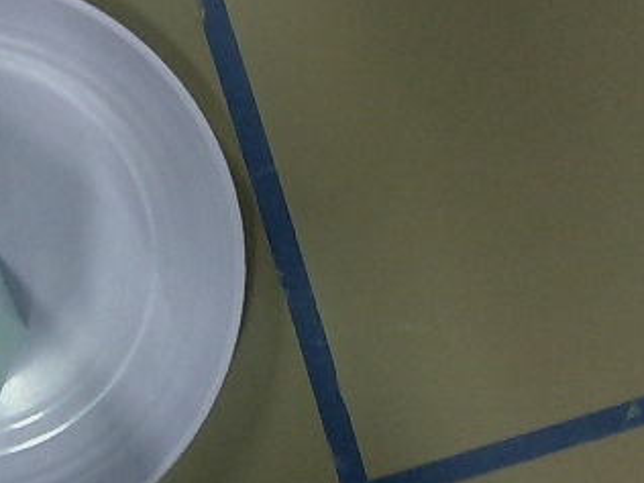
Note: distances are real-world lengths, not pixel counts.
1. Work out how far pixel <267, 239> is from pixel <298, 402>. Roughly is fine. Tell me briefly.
Estimated: 59 mm.
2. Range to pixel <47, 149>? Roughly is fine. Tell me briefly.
Roughly 317 mm.
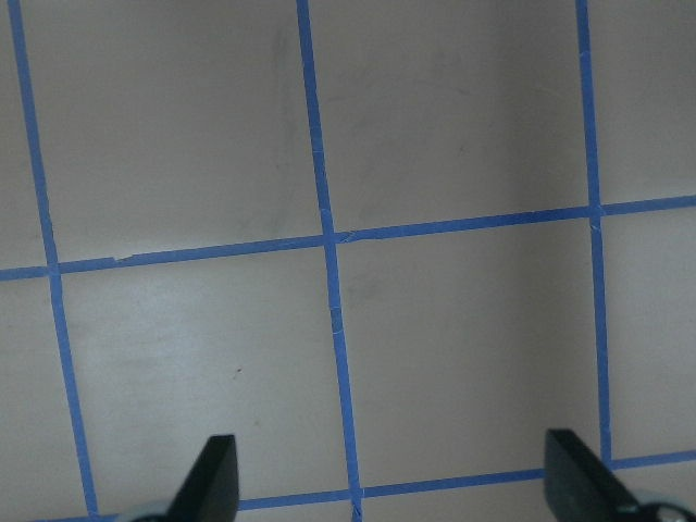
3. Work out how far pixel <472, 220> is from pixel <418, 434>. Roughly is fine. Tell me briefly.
Estimated: 203 mm.
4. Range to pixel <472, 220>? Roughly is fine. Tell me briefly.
Roughly 449 mm.
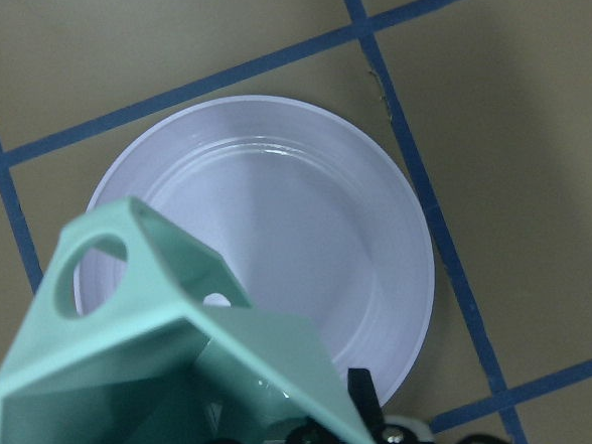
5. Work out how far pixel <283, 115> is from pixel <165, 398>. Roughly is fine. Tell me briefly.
Estimated: 166 mm.
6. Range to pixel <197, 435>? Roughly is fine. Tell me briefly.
Roughly 172 mm.
